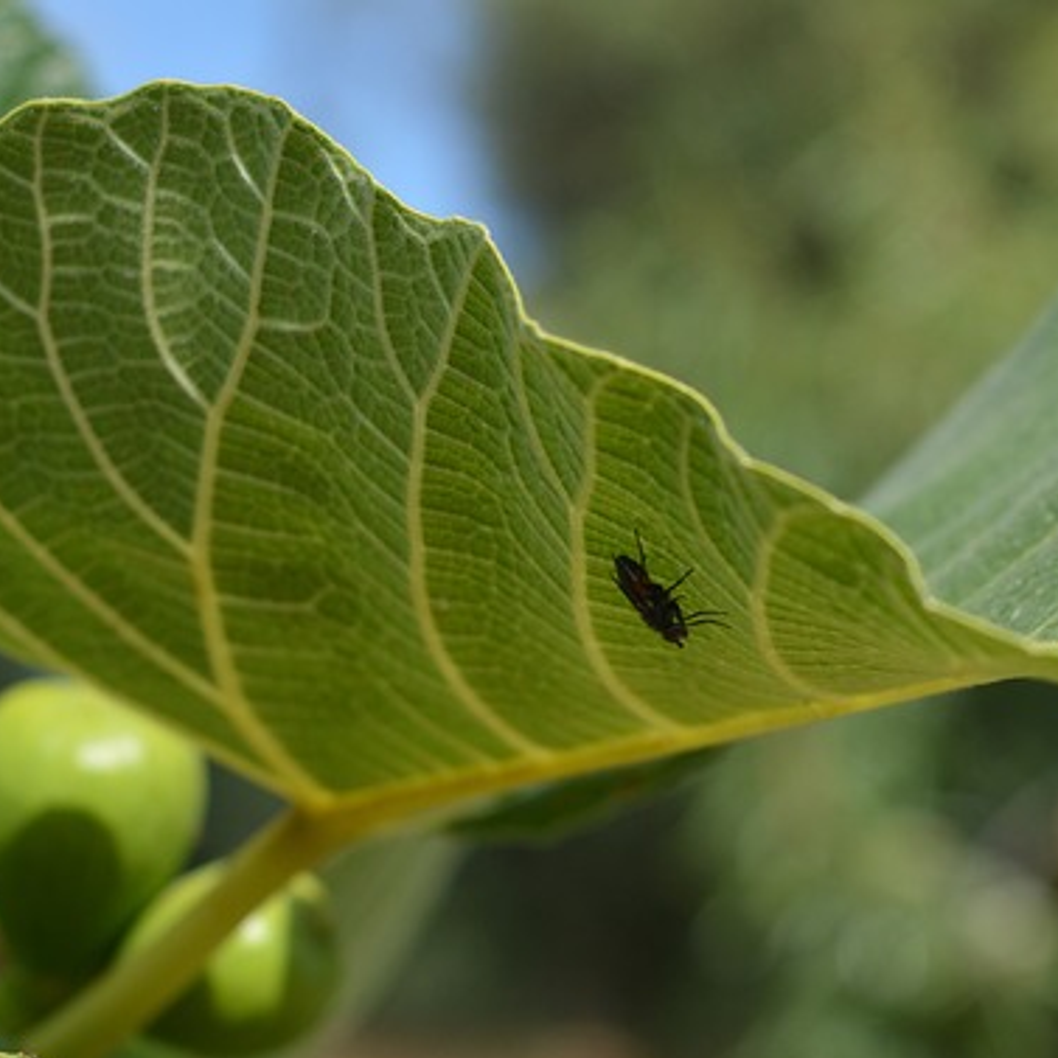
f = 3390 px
what is distance of the black insect to the camera
310 millimetres
Tell me how far into the scene the unripe fig @ 74,818 sits, measured from the camera.
351 millimetres
